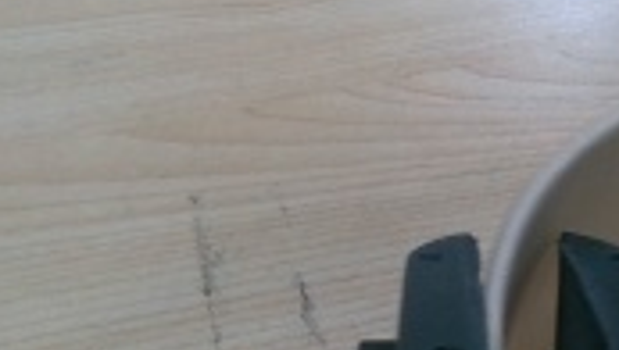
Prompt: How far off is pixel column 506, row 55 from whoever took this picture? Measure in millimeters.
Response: 227 mm

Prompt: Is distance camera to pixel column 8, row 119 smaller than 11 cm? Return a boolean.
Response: false

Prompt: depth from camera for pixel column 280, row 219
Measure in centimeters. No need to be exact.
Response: 19 cm

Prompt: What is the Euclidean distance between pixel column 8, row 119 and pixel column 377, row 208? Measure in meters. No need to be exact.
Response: 0.10 m

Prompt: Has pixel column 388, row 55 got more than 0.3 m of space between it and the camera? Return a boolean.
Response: false

